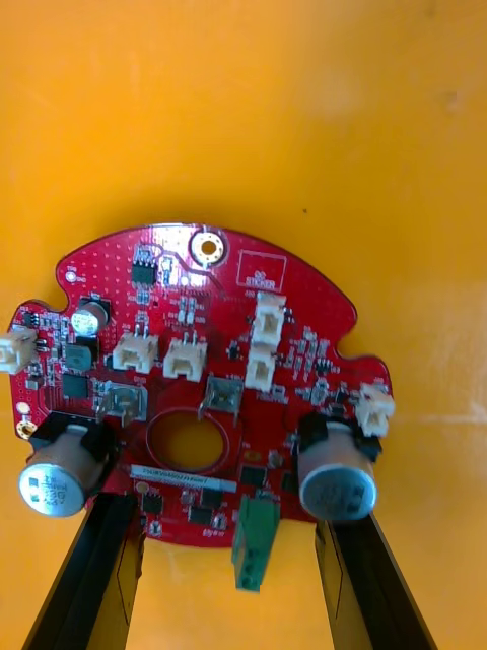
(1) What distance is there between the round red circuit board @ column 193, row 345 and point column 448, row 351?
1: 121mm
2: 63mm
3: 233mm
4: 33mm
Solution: 2
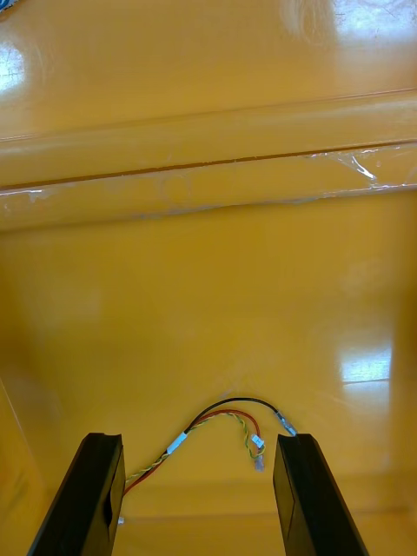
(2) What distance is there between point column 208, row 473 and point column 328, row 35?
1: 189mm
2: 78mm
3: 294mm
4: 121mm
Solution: 3
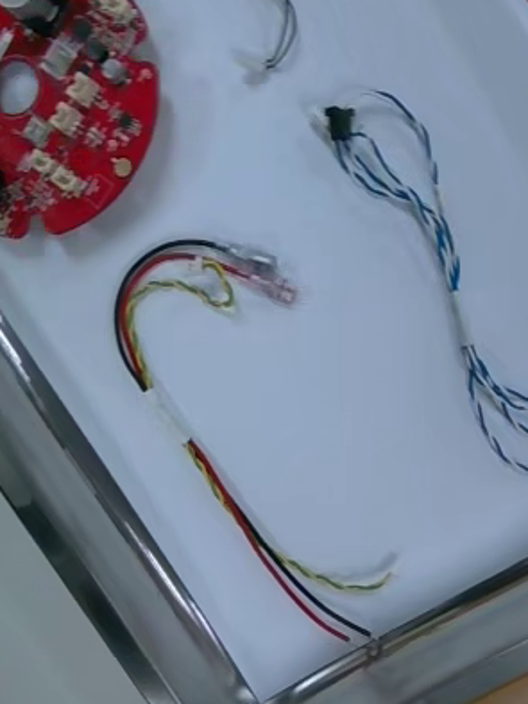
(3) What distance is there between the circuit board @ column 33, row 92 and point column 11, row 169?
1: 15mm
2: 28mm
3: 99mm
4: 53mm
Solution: 2
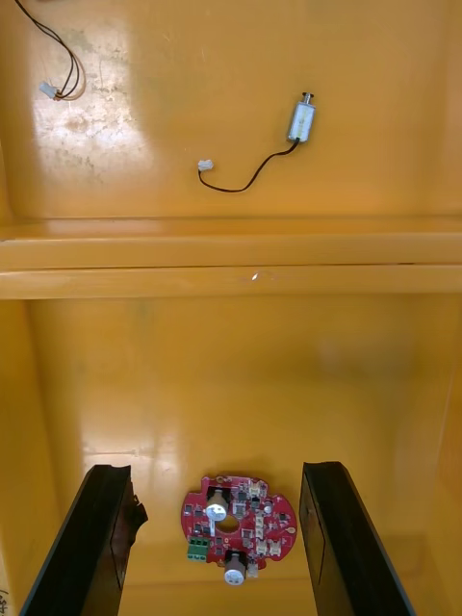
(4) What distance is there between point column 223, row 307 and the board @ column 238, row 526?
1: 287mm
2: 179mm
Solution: 2
